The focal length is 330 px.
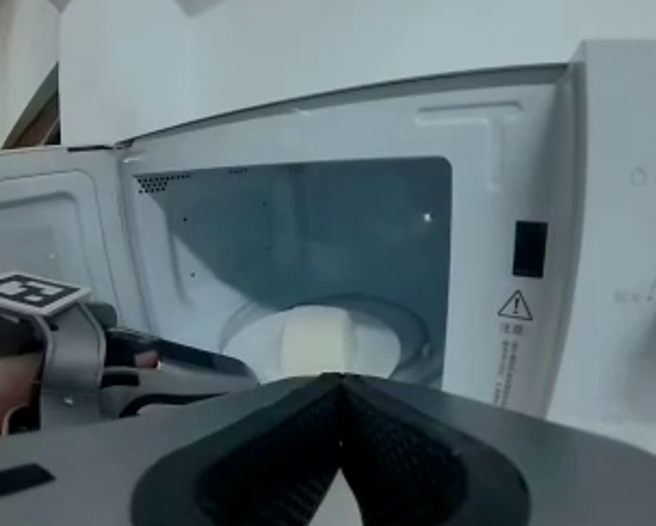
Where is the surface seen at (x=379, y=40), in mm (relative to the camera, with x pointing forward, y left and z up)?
(380, -69, 305)

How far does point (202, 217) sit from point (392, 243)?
23.3 centimetres

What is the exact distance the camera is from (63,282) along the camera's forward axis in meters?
0.253

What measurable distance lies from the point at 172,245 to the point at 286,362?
177 mm

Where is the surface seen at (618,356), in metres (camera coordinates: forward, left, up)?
(0.075, -0.083, -0.030)

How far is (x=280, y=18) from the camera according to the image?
454 millimetres

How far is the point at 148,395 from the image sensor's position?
172 mm

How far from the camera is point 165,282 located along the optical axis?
32.7 cm

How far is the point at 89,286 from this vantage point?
0.887ft

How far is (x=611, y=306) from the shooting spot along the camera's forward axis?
0.073 metres

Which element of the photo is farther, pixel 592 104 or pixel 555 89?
pixel 555 89

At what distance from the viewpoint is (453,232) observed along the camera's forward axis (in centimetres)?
12.3

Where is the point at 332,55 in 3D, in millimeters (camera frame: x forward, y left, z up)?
(427, -3, 309)

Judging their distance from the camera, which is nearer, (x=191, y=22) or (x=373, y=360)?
(x=373, y=360)

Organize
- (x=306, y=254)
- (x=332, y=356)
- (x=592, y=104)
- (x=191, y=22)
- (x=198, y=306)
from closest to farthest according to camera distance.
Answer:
(x=592, y=104) → (x=332, y=356) → (x=198, y=306) → (x=306, y=254) → (x=191, y=22)

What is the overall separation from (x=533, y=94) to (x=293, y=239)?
415mm

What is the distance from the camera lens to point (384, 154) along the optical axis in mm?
131

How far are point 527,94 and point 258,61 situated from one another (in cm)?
54.3

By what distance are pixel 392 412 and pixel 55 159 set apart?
30.3 cm

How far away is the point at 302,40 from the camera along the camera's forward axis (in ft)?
1.460

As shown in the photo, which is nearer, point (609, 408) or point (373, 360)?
point (609, 408)

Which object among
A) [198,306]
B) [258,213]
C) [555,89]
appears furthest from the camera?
[258,213]

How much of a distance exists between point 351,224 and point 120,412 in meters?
0.341
